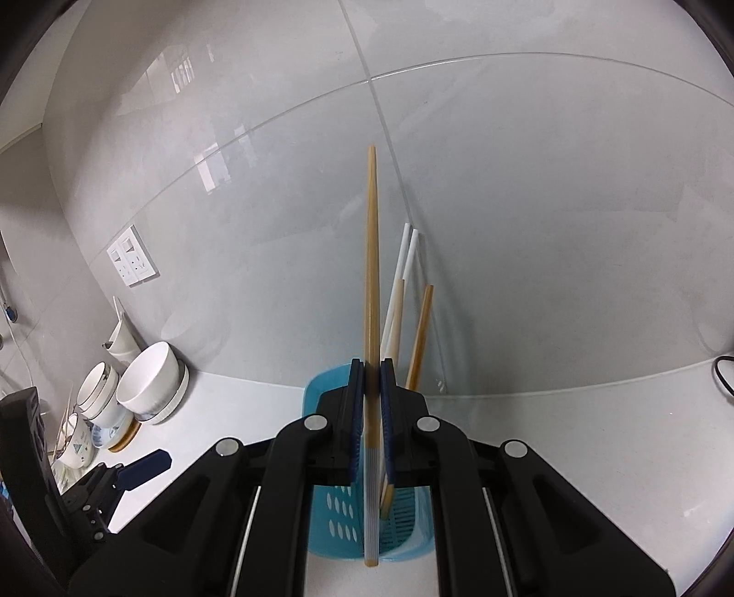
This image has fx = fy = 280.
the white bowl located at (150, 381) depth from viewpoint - 375 millimeters
